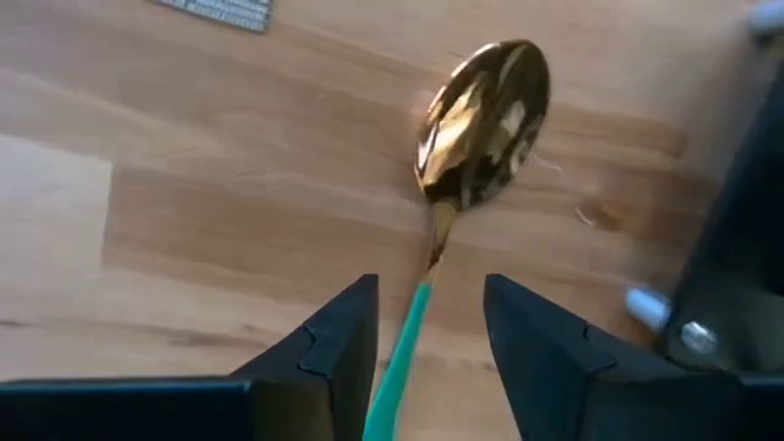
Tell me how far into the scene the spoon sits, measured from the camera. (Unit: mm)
About 114 millimeters from the camera.
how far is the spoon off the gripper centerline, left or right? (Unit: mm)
For the spoon: 15 millimeters right.
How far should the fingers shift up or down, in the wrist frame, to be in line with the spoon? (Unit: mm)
Go 47 millimeters up.
